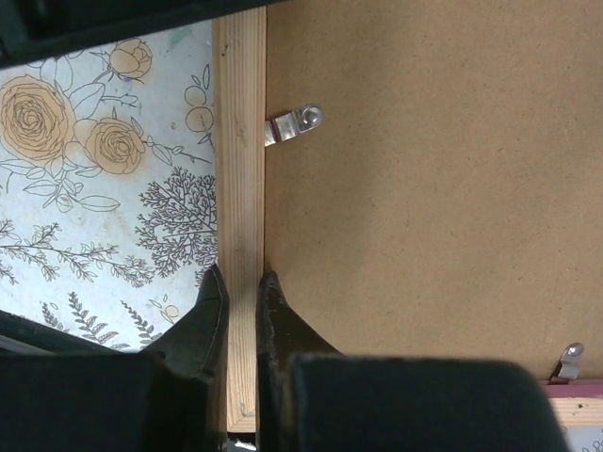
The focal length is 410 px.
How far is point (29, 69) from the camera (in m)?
0.183
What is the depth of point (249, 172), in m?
0.134
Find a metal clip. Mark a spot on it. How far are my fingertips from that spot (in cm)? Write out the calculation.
Where the fingertips would meet: pixel (243, 280), depth ~ 14.9 cm
Metal clip: pixel (567, 369), depth ~ 20.0 cm
Forward = object depth - fingertip depth = 20.0 - 14.9 = 5.1 cm
Right of the fingertips ~ 16.1 cm
Down from the fingertips ~ 5.1 cm
Distance = sqrt(forward**2 + right**2 + down**2) = sqrt(5.1**2 + 16.1**2 + 5.1**2) = 17.6 cm
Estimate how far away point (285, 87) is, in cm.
16.2
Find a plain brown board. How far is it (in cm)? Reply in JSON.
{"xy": [454, 214], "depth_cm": 17.7}
